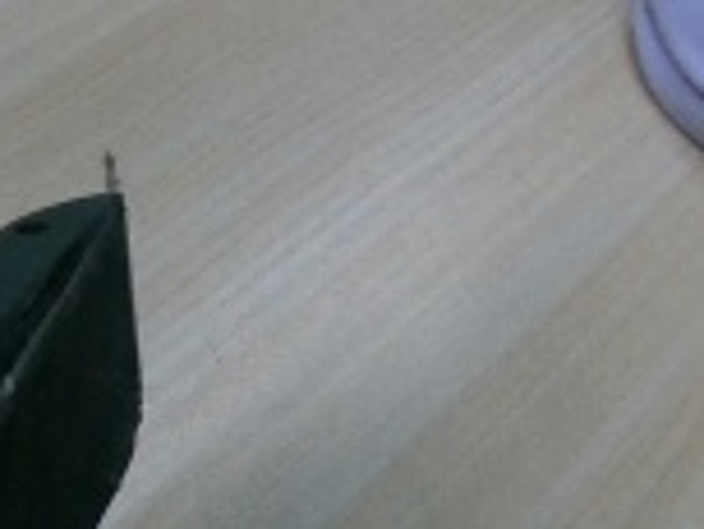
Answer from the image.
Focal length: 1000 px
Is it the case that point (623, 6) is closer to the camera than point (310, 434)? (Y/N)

N

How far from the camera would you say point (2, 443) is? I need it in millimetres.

70 mm

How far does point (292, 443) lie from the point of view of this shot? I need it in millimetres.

134 mm

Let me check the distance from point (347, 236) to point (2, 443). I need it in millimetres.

85 mm

